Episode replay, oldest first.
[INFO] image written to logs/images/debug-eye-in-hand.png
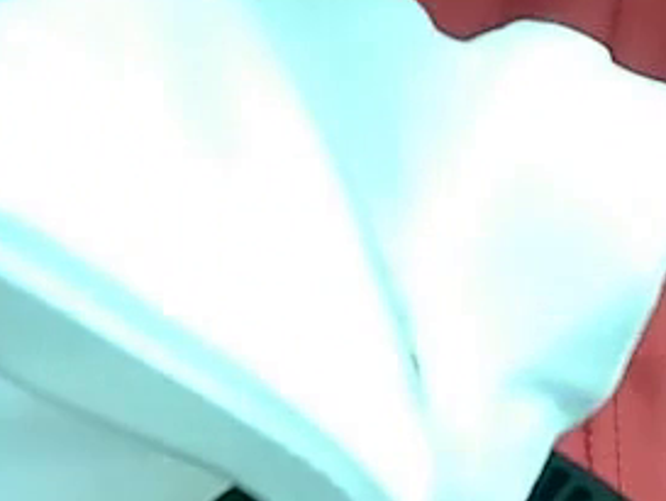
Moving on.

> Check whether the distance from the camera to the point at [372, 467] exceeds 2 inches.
Yes.
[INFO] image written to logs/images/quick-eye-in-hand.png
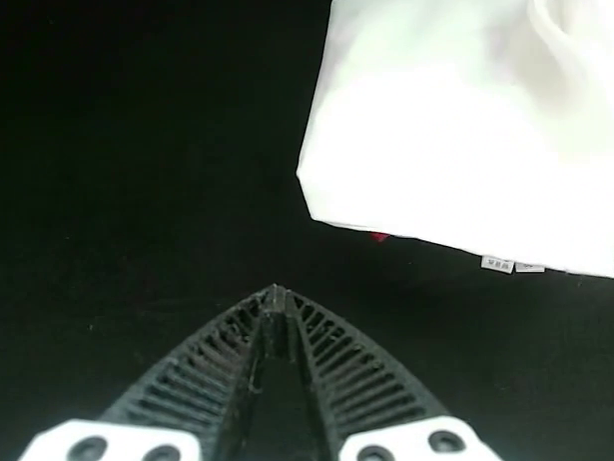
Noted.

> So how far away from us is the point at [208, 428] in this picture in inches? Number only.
3
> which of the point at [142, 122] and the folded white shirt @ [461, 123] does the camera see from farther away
point at [142, 122]
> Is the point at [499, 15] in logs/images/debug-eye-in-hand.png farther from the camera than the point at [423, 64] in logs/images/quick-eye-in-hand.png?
Yes.
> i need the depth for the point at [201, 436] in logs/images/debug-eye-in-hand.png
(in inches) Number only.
4
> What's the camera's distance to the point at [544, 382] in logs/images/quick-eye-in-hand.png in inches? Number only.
10
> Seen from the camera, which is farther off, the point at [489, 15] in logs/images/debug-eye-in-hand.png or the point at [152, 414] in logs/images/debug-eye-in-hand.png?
point at [489, 15] in logs/images/debug-eye-in-hand.png
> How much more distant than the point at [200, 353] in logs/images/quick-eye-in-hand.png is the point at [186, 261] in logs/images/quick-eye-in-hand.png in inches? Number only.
7
